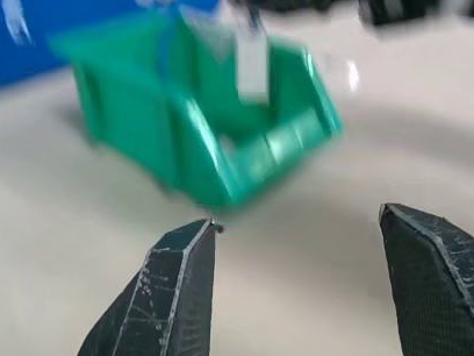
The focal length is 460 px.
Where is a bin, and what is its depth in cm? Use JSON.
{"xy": [189, 140], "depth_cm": 24.8}
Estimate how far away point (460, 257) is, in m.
0.07
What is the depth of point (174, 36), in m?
0.35
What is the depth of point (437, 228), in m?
0.08
